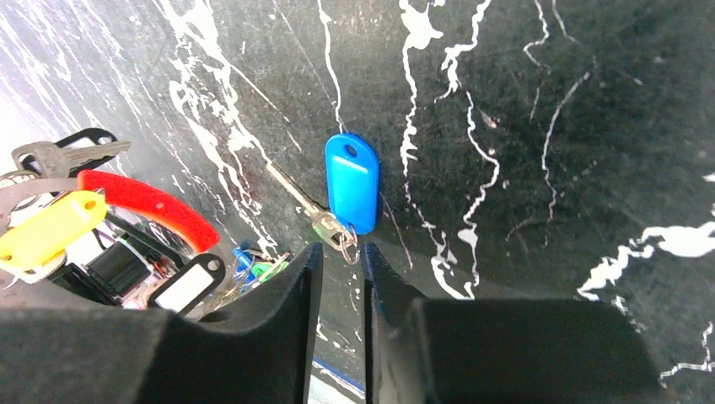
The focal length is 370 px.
If a cloth were dragged sideways across the view toward the left, which would be the final one it met, the blue tag at pixel column 351, row 159 or the yellow tag at pixel column 30, row 243?
[A] the yellow tag
[B] the blue tag
A
Which side of the yellow tag at pixel column 30, row 243 is the inner side, facing the blue tag at pixel column 351, row 159, in the image, left or right?
[A] left
[B] right
B
